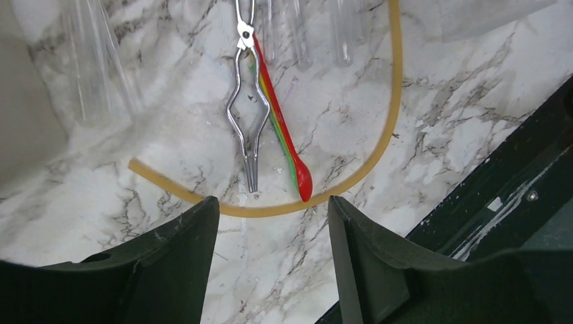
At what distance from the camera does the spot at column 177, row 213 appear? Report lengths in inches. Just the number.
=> 9.8
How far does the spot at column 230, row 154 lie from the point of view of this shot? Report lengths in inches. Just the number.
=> 9.6
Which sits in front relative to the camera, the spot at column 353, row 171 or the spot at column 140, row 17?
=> spot at column 140, row 17
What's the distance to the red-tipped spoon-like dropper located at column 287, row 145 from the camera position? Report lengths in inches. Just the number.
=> 9.7
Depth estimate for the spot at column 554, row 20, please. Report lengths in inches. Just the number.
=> 10.7
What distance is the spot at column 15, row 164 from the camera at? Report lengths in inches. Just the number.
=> 6.0
